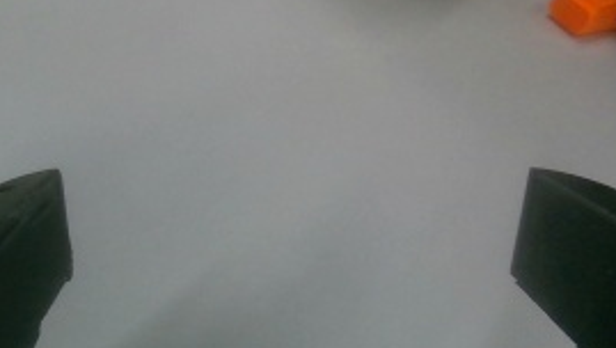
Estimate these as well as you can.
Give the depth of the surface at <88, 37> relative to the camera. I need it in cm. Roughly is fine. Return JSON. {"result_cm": 19}
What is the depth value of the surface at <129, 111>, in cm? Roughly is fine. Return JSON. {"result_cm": 18}
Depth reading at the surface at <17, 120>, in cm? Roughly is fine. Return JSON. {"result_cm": 16}
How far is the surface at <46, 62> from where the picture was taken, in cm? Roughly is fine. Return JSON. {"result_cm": 18}
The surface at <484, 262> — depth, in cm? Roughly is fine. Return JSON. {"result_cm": 16}
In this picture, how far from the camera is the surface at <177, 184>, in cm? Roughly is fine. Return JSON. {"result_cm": 16}
